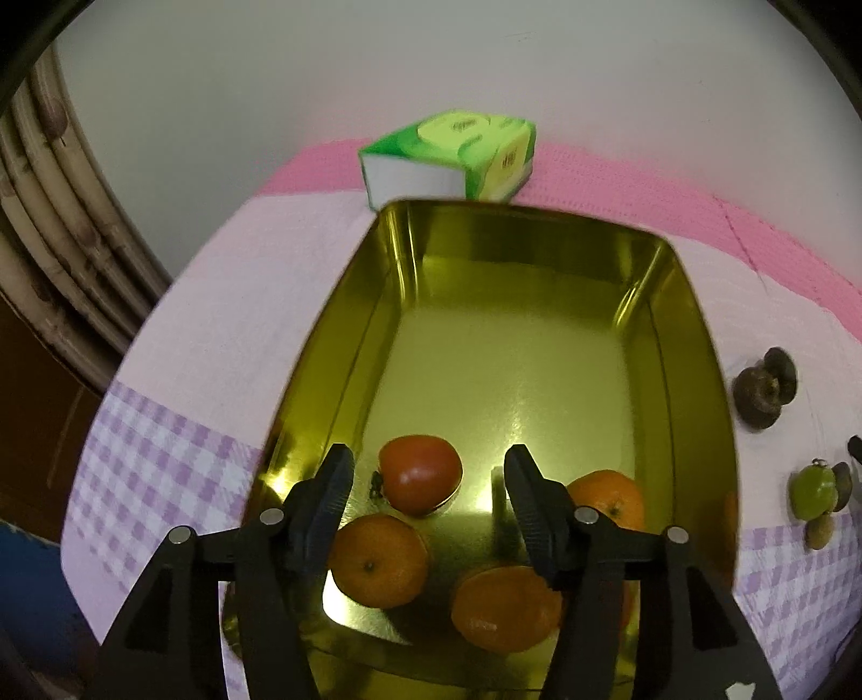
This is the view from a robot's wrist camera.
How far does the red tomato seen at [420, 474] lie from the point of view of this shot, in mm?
Approximately 119 millimeters
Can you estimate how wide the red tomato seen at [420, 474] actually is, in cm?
Approximately 3.2 centimeters
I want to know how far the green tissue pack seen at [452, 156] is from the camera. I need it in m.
Approximately 0.183 meters
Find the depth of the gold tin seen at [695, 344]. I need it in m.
Approximately 0.123 meters
